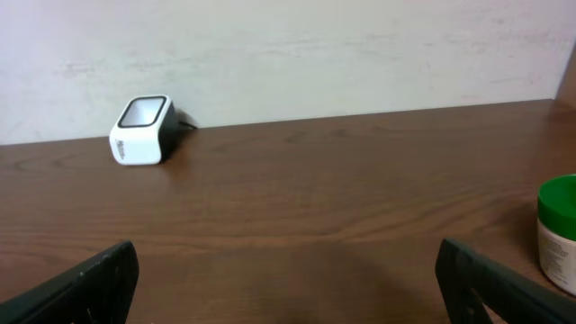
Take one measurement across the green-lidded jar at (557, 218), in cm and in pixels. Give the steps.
Physical size ≈ 9.1 cm
Edge pixels: (557, 177), (557, 283)
Size in the image = 283 − 177 = 106 px
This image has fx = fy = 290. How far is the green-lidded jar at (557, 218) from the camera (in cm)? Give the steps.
Depth = focal length × physical size ÷ size in the image = 290 × 9.1 ÷ 106 = 24.9 cm
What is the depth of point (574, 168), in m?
0.396
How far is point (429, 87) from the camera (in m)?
0.586
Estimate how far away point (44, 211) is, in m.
0.422
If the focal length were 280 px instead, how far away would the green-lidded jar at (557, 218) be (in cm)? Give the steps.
Depth = focal length × physical size ÷ size in the image = 280 × 9.1 ÷ 106 = 24.0 cm
